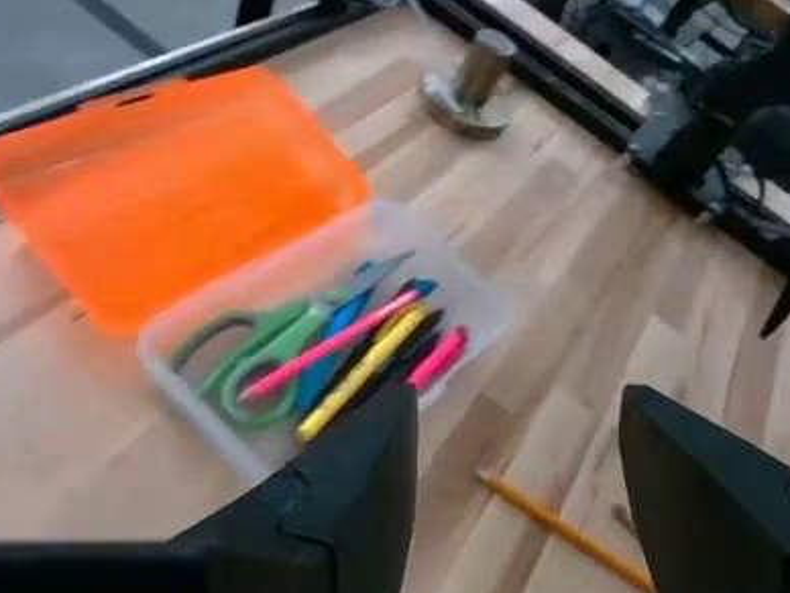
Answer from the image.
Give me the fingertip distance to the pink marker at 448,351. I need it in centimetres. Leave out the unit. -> 34.2
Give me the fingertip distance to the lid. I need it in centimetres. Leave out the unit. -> 39.6
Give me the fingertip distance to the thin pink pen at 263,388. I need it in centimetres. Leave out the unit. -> 28.1
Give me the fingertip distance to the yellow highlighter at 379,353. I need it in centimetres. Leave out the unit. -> 31.5
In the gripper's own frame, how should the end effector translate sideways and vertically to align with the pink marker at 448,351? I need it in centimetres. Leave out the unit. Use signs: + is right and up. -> [-2.5, -12.8]
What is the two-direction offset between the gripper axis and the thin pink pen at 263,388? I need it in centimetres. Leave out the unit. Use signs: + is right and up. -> [-12.3, -11.0]
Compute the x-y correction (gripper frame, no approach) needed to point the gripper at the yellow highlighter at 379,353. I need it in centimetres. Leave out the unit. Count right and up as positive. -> [-6.7, -11.5]
